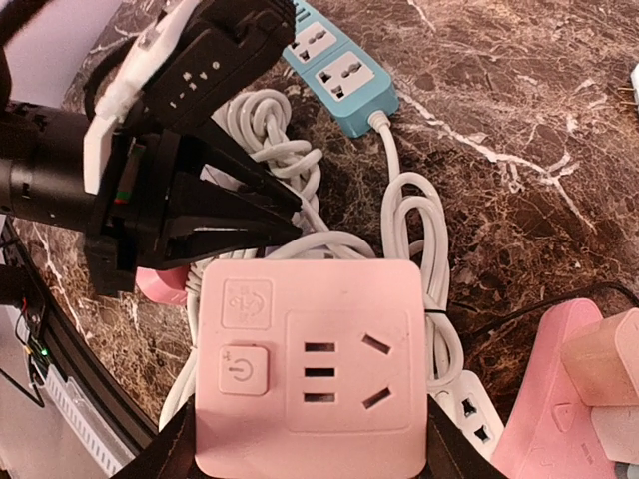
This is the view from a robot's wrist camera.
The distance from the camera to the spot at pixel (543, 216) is 0.186 m.
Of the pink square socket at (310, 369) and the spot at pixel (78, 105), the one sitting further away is the spot at pixel (78, 105).
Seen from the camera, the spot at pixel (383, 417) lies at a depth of 0.073 m.
